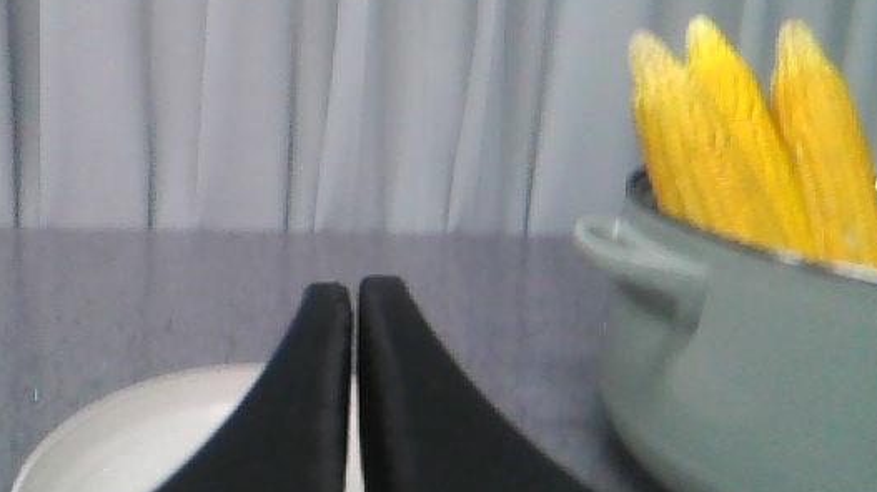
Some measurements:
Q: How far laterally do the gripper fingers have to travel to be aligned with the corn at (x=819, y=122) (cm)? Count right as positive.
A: +27
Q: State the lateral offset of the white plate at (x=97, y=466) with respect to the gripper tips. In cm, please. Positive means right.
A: -11
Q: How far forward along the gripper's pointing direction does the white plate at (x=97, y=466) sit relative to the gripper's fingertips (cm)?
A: 19
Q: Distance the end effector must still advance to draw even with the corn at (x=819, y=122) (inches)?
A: 13
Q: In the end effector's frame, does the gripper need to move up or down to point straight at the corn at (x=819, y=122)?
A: down
